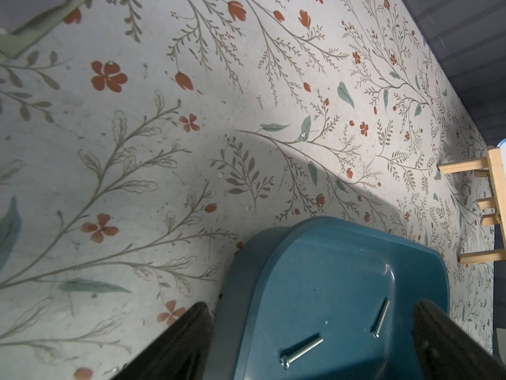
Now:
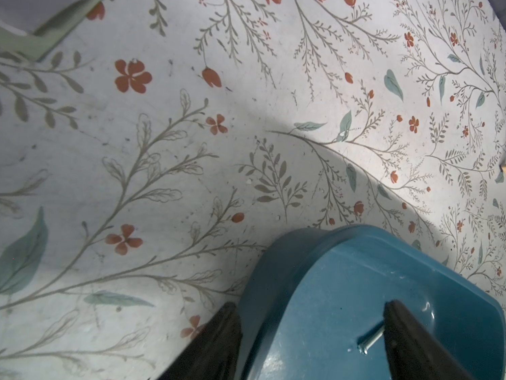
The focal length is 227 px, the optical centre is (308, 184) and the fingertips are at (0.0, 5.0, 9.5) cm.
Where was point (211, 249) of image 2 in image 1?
[186, 237]
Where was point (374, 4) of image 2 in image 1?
[326, 27]
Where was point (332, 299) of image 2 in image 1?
[304, 284]
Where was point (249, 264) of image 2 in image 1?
[222, 251]
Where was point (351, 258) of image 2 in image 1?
[315, 243]
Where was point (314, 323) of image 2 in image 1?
[292, 308]
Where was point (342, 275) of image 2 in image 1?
[310, 260]
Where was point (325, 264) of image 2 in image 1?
[292, 254]
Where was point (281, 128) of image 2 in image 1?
[249, 128]
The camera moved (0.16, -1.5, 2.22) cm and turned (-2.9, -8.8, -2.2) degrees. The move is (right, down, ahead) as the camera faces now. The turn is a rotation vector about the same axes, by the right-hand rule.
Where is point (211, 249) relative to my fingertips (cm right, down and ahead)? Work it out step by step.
In image 1: (186, 237)
Lens distortion: small
With the camera's turn undone = (186, 237) rotated by (2.9, 8.8, 2.2) degrees = (227, 218)
Shift in y = 218 - 249 = -31 px
Pixels from centre = 218 - 184 = 34 px
Depth = (focal length * move down - pixels from centre * move ahead) / shift = (227 * (-1.5) - 34 * 2.22) / (-31) = (-340.5 - 75.48) / (-31) = -415.98 / (-31) = 13.4 cm
Right of the camera ~ -5.7 cm
Down from the camera ~ 3.6 cm
Offset = (right, down, depth) - fingertips = (-5.7, 3.6, 13.4) - (0.0, 5.0, 9.5) = (-5.7, -1.4, 3.9) cm
Between the fingers? no
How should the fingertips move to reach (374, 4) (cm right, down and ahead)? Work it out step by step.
In image 1: (326, 27)
Lens distortion: small
With the camera's turn undone = (326, 27) rotated by (2.9, 8.8, 2.2) degrees = (370, 6)
Shift in x = 370 - 374 = -4 px, too small to triangulate
Depth ~ 20.5 cm
Right of the camera ~ 5.9 cm
Down from the camera ~ -15.2 cm
Offset = (right, down, depth) - fingertips = (5.9, -15.2, 20.5) - (0.0, 5.0, 9.5) = (5.9, -20.2, 11.0) cm
Between the fingers? no
